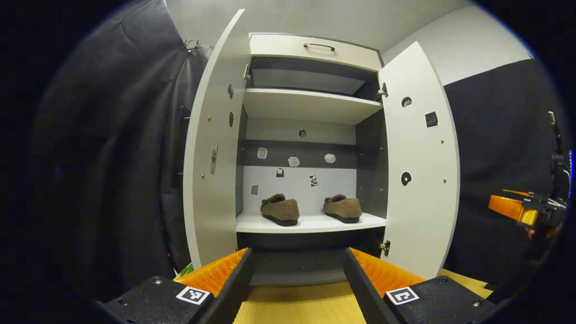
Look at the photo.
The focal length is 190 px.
Prompt: Is the handle seen at <319, 47> farther from the camera than pixel <406, 267>?
a: No
b: Yes
Response: b

Prompt: Is pixel <146, 213> farther from the camera than pixel <355, 285>?
a: No
b: Yes
Response: b

Prompt: Is pixel <390, 182> farther from the camera than pixel <296, 150>?
a: No
b: Yes
Response: a

Prompt: Checking: how far is pixel <294, 58> from the handle seen at <319, 47>?
a: 6 centimeters
b: 11 centimeters
Response: b

Prompt: Tell me if pixel <250, 104> is nearer to the camera than 92 centimeters.
a: Yes
b: No
Response: a

Prompt: Based on this photo, what's the distance between pixel <250, 104> and pixel <390, 182>?
a: 98 centimeters
b: 55 centimeters
Response: b

